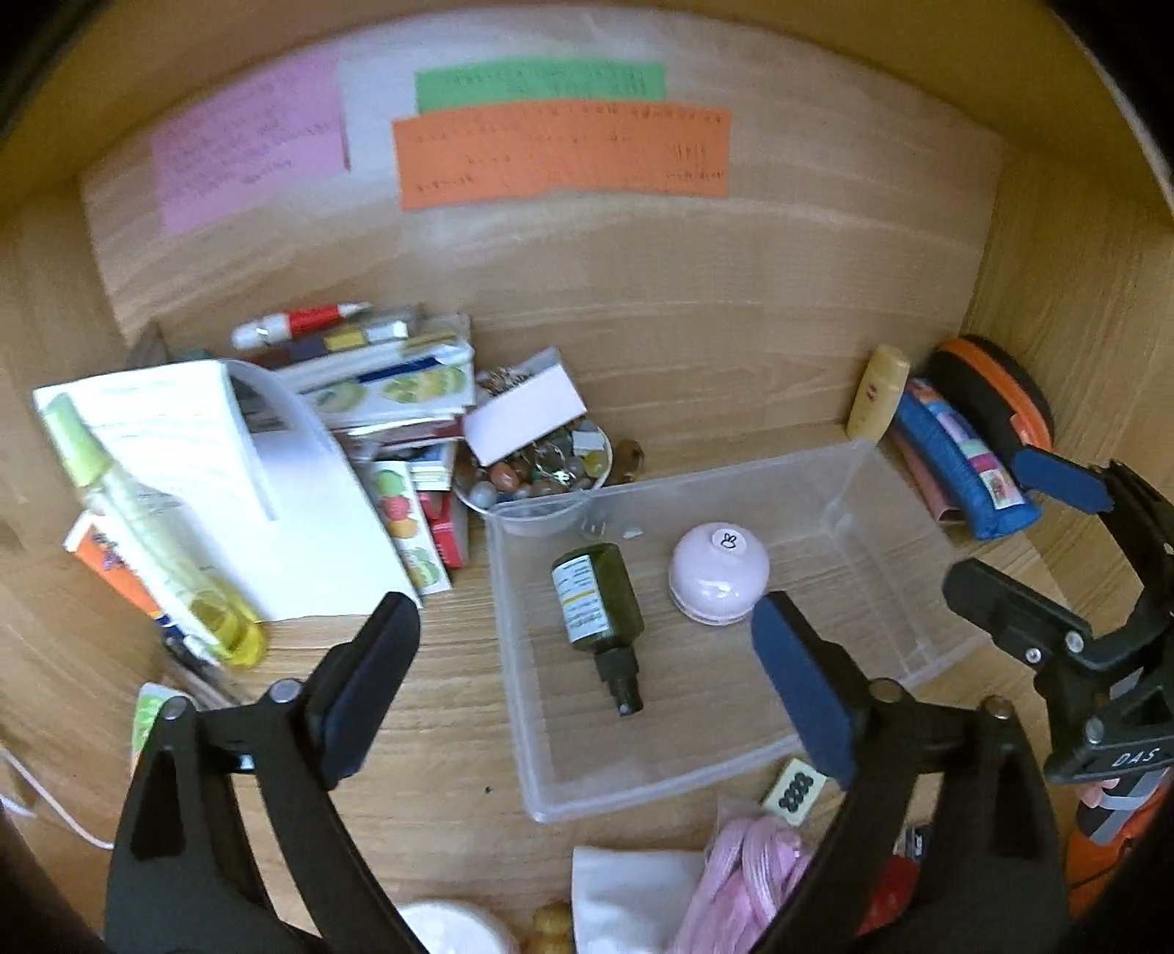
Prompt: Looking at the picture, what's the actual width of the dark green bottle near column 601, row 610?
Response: 4.0 cm.

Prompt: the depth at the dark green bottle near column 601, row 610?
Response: 22.5 cm.

